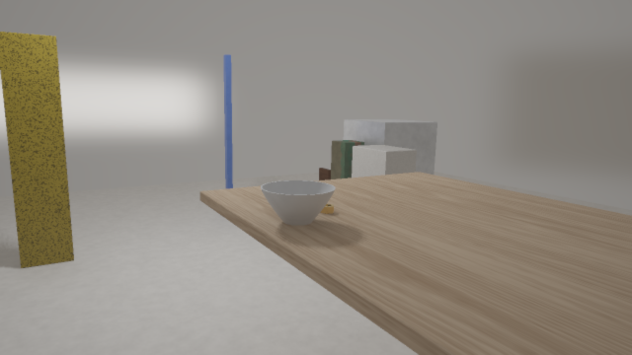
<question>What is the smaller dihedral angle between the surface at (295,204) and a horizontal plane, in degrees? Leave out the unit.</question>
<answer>59</answer>
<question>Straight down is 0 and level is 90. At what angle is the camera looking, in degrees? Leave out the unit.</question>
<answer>80</answer>
